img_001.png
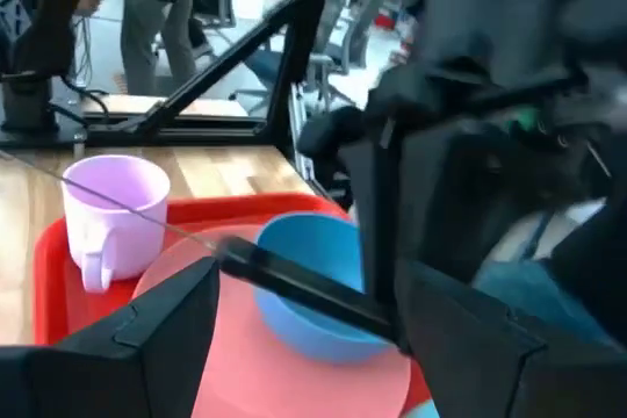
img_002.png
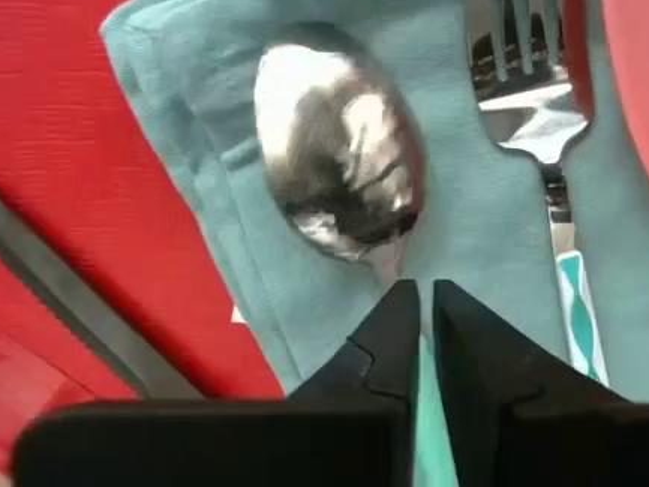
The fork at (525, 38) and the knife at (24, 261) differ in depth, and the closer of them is the fork.
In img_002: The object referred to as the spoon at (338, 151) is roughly 2 in long.
